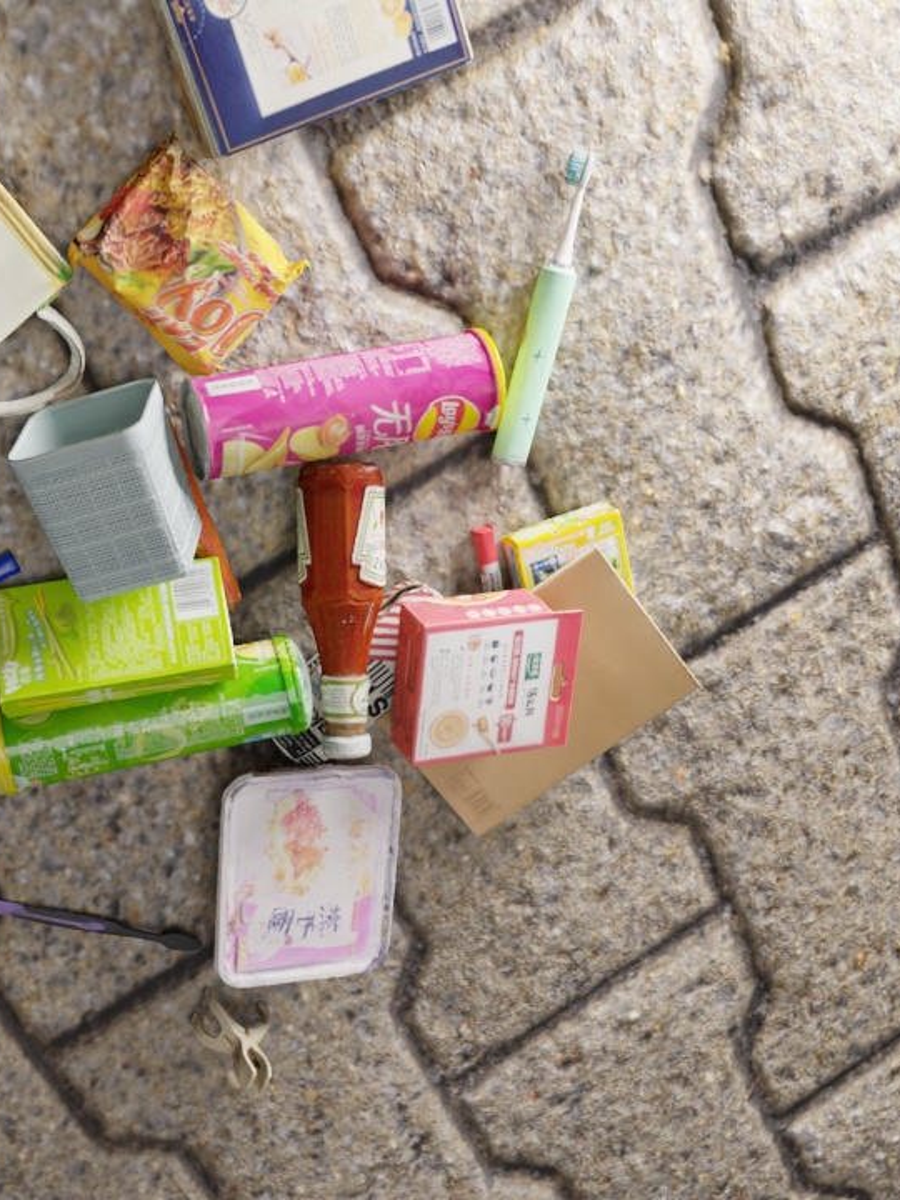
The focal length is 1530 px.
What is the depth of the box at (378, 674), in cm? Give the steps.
Opposite edges: (434, 589), (296, 765)
Physical span ≈ 16.3 cm
Span in pixels = √((434 − 296)² + (765 − 589)²) = 224 px
Distance from the camera = focal length × physical span ÷ span in pixels = 1530 × 16.3 ÷ 224 = 111.3 cm
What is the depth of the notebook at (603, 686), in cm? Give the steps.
Opposite edges: (427, 782), (650, 616)
Physical span ≈ 21.0 cm
Span in pixels = √((650 − 427)² + (782 − 616)²) = 278 px
Distance from the camera = focal length × physical span ÷ span in pixels = 1530 × 21.0 ÷ 278 = 115.6 cm
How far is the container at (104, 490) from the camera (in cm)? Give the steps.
Opposite edges: (78, 397), (135, 590)
Physical span ≈ 13.0 cm
Span in pixels = √((135 − 78)² + (590 − 397)²) = 201 px
Distance from the camera = focal length × physical span ÷ span in pixels = 1530 × 13.0 ÷ 201 = 99.0 cm
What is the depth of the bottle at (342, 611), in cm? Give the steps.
Opposite edges: (342, 461), (347, 761)
Physical span ≈ 20.9 cm
Span in pixels = √((347 − 342)² + (761 − 461)²) = 300 px
Distance from the camera = focal length × physical span ÷ span in pixels = 1530 × 20.9 ÷ 300 = 106.6 cm
